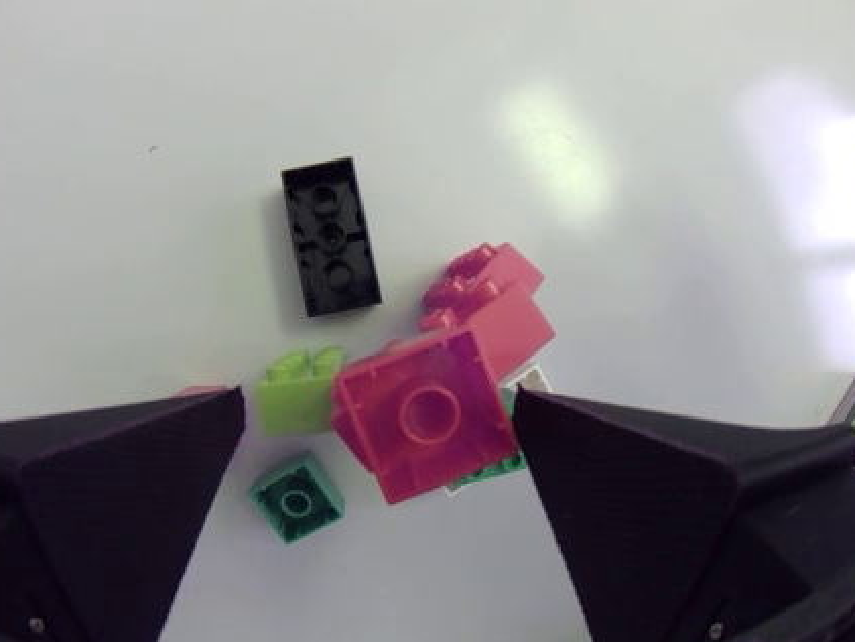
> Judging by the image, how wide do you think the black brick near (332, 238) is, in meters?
approximately 0.031 meters
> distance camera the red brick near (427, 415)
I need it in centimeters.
approximately 9.7 centimeters
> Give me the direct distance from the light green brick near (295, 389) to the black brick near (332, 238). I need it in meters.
approximately 0.072 meters
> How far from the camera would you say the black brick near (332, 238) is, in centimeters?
approximately 19.4 centimeters
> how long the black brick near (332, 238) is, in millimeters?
approximately 63 millimeters
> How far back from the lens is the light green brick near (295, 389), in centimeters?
approximately 14.7 centimeters
